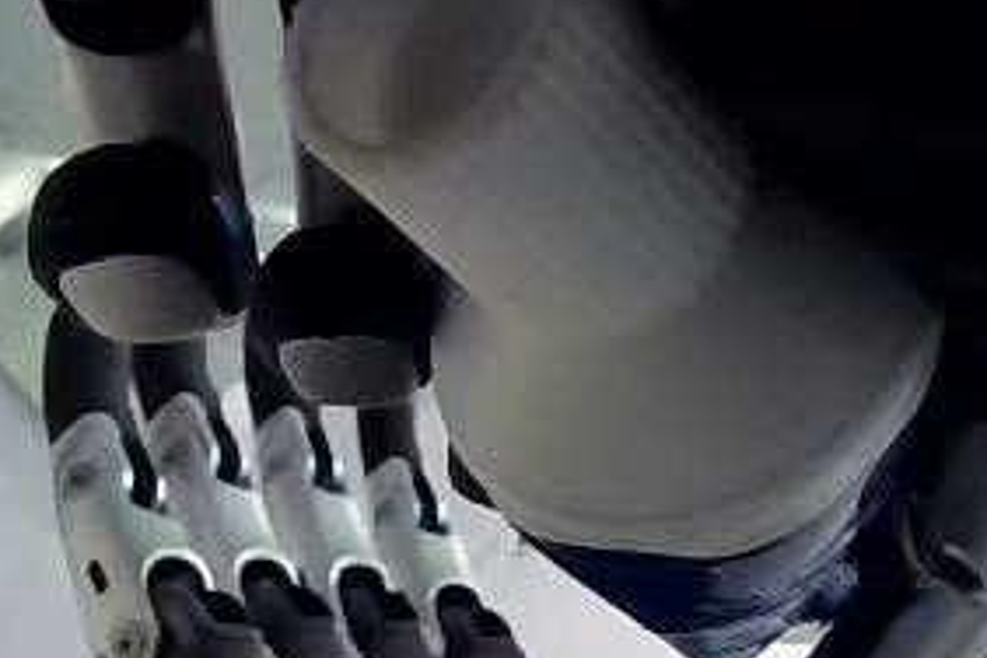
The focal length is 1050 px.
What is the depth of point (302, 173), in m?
0.11
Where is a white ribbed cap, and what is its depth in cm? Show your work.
Location: (481, 68)
Edges: (385, 209), (640, 17)
Apparent span = sqrt((640 - 385)**2 + (209 - 17)**2) = 319 px
Actual span ~ 1.9 cm
Distance from the camera = focal length * actual span / apparent span = 1050 * 1.9 / 319 = 6.3 cm
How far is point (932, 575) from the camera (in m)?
0.10
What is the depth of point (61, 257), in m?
0.11
